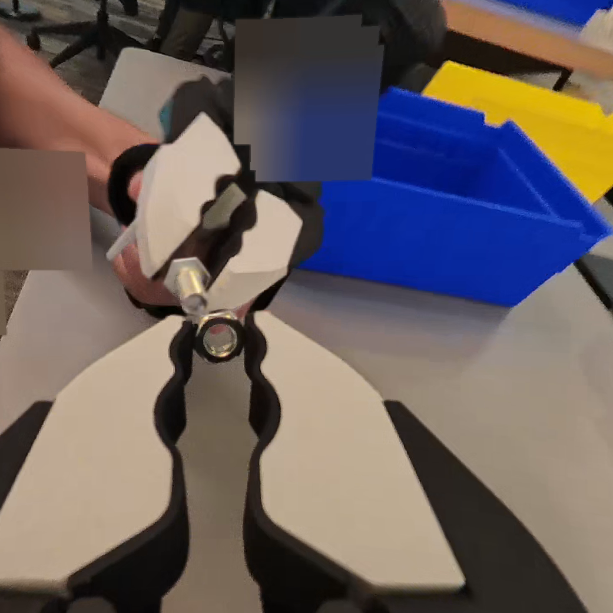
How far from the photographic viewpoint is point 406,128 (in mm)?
578

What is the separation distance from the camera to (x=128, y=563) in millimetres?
59

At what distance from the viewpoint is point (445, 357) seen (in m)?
0.429

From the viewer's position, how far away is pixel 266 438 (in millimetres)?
96

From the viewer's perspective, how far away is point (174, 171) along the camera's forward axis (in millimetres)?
172

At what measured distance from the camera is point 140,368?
0.098 metres

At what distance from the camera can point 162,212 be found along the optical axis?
160 millimetres

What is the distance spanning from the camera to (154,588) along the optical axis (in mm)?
66

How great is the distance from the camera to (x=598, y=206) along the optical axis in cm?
83.2
